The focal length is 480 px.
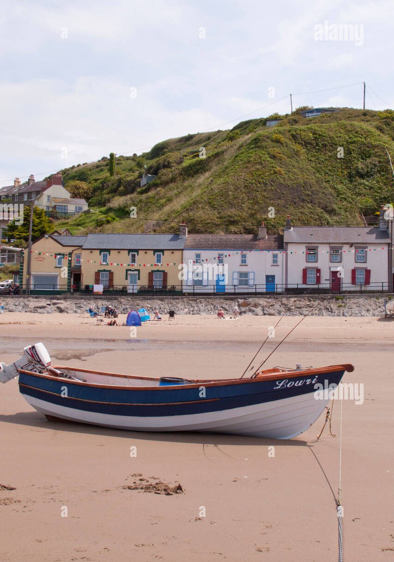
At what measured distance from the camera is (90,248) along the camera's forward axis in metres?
44.9

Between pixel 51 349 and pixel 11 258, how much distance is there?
165 ft

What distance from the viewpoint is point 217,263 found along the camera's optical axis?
143 ft

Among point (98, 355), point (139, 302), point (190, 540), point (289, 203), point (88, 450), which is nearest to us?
point (190, 540)

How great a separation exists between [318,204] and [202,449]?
64634mm

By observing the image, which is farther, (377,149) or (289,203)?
(377,149)

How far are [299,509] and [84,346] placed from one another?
17.6 metres

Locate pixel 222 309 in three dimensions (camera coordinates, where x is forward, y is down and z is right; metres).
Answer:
(38.46, 2.29, 2.01)

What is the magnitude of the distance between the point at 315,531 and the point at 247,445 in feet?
10.8

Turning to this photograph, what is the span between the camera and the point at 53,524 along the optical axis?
5401 mm

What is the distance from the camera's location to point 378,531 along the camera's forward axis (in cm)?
531

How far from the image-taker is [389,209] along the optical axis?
43689 mm

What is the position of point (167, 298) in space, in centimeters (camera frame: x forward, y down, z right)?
(4010, 146, -243)

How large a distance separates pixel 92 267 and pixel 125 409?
36.9 m

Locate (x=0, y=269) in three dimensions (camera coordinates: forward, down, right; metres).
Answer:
(62.56, -1.47, -25.38)

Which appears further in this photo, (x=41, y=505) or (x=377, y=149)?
(x=377, y=149)

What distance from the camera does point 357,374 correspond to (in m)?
14.8

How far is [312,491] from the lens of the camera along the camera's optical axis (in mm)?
6447

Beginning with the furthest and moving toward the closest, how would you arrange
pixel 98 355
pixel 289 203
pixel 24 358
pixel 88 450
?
pixel 289 203 → pixel 98 355 → pixel 24 358 → pixel 88 450

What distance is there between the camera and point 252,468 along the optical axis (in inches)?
292

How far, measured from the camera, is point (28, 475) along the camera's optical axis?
701 cm

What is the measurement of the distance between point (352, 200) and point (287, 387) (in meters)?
68.3

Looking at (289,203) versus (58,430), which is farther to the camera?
(289,203)
